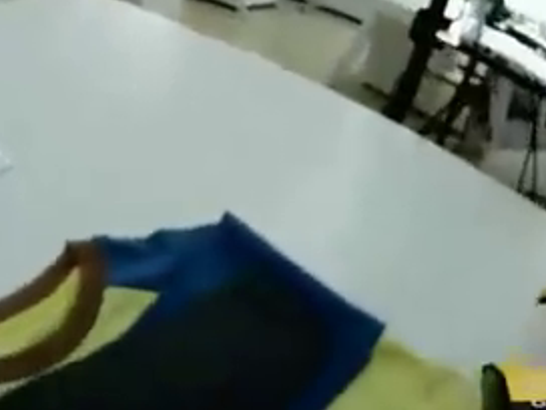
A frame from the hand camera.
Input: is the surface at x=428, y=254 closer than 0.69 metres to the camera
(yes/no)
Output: Yes.
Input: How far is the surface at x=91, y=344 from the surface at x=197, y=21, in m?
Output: 3.466 metres.
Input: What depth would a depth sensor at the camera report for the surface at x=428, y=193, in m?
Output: 0.453 metres.
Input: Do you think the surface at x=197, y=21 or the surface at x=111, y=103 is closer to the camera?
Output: The surface at x=111, y=103.
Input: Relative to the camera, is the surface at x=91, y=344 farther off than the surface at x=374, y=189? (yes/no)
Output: No.
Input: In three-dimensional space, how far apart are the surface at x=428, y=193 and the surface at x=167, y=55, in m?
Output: 0.414 metres.
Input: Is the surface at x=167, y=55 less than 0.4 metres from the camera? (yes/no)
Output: No.
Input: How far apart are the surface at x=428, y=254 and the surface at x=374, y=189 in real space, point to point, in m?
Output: 0.094 metres.
